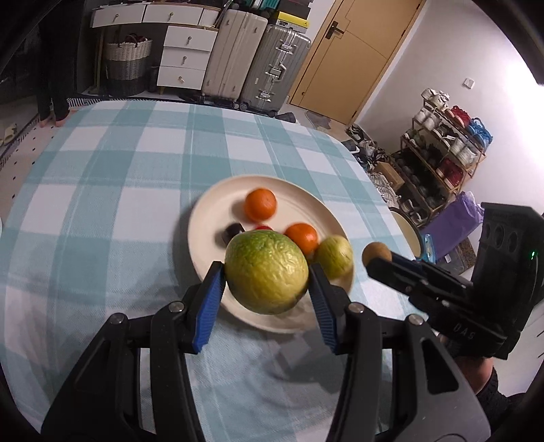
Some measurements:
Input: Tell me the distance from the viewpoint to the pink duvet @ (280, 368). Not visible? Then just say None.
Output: None
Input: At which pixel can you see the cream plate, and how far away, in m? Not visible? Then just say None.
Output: (211, 217), 0.265m
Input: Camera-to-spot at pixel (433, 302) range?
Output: about 0.104m
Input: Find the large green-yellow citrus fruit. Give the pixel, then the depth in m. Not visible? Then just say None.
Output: (267, 272), 0.100m
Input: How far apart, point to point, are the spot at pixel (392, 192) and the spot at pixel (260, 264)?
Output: about 1.824m
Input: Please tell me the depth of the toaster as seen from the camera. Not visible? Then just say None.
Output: None
